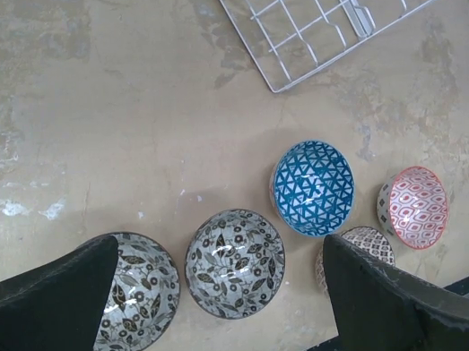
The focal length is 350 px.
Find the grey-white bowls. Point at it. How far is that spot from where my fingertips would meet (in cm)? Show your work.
Where the fingertips would meet: pixel (219, 243), depth: about 14.8 cm
Grey-white bowls: pixel (235, 262), depth: about 42.2 cm
Forward = object depth - fingertip depth = 42.2 - 14.8 = 27.4 cm
Right of the fingertips: about 0.4 cm
Down from the fingertips: about 6.9 cm
Distance = sqrt(forward^2 + right^2 + down^2) = sqrt(27.4^2 + 0.4^2 + 6.9^2) = 28.3 cm
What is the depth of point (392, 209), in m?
0.53
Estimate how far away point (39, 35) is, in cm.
35.9
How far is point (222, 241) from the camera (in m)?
0.42
